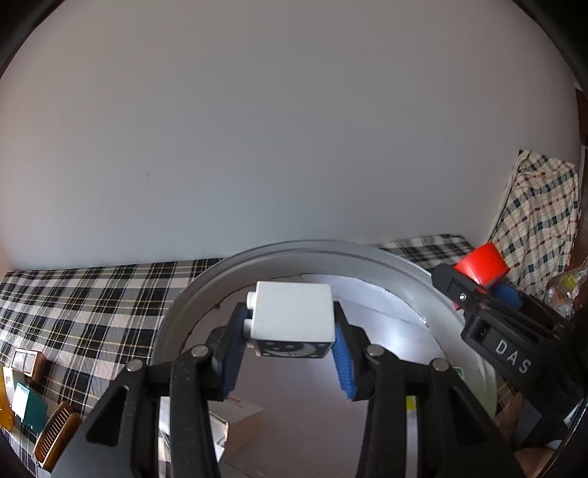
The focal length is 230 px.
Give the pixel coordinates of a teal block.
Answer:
(28, 406)

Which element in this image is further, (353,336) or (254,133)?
(254,133)

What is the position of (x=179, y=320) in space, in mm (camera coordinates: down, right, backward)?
(54, -85, -157)

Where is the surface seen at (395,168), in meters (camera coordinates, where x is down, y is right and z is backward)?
(-0.132, 0.172, -0.312)

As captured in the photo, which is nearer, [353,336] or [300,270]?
[353,336]

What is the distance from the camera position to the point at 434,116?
267 mm

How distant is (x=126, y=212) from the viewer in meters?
0.261

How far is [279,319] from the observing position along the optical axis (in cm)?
9.6

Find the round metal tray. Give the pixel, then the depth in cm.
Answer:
(404,265), 22.5 cm

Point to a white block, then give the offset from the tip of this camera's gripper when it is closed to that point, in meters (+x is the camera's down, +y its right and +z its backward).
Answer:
(292,313), offset (-0.007, 0.003, 0.033)

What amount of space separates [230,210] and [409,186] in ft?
0.965

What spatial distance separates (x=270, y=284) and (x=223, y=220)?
22.1 centimetres

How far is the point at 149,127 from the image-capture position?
21.4cm

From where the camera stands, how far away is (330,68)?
216 mm

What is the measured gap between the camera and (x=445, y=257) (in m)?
0.359

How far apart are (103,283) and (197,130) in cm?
25.8

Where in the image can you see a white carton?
[235, 416]

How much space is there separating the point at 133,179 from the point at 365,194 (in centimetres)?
34.2

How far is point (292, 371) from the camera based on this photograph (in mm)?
173

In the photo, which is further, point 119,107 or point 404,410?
point 119,107

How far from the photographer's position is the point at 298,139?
266 mm
